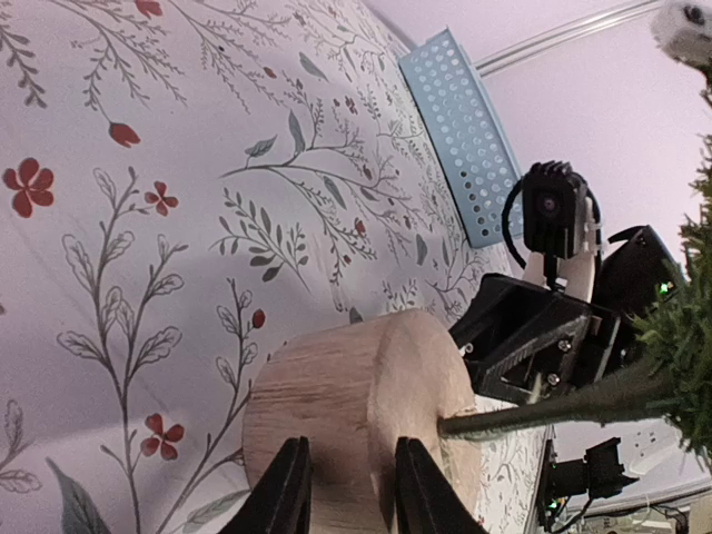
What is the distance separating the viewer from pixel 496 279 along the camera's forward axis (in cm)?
22.8

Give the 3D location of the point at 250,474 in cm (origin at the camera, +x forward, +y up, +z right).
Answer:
(10.8, -6.9, -3.3)

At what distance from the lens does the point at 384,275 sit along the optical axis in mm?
231

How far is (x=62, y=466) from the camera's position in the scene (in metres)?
0.064

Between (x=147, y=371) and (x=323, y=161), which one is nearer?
(x=147, y=371)

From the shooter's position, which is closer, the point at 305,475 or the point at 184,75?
the point at 305,475

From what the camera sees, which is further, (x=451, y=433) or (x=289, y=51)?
(x=289, y=51)

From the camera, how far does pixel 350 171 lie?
23.5 cm

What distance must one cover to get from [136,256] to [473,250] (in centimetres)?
40.9

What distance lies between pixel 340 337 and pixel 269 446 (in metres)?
0.042

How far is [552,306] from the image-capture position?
0.622 feet

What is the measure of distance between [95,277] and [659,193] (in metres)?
0.835

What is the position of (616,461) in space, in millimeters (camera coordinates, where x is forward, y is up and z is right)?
(415, -295, 392)

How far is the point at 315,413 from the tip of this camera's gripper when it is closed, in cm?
1.6

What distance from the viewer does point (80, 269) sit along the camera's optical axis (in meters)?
0.085

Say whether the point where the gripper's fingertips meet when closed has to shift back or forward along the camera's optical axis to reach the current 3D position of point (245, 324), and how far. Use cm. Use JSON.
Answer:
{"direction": "forward", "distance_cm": 3.7}

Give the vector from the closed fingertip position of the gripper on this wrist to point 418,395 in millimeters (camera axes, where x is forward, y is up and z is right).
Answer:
(19, 10, 20)

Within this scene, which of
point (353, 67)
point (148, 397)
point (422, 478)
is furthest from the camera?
point (353, 67)

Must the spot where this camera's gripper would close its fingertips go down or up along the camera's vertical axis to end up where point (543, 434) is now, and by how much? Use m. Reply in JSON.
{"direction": "down", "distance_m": 0.252}

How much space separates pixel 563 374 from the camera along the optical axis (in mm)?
191

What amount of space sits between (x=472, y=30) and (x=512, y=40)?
4.82 inches

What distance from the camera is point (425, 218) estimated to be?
1.081 feet

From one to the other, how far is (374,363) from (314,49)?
24.2 centimetres

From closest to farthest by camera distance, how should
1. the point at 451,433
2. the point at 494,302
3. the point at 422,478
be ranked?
the point at 422,478 < the point at 451,433 < the point at 494,302

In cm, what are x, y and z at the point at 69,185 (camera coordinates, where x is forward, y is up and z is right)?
(8.7, 2.2, -8.2)

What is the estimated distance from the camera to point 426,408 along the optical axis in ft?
0.376

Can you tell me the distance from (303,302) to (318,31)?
23.0 cm
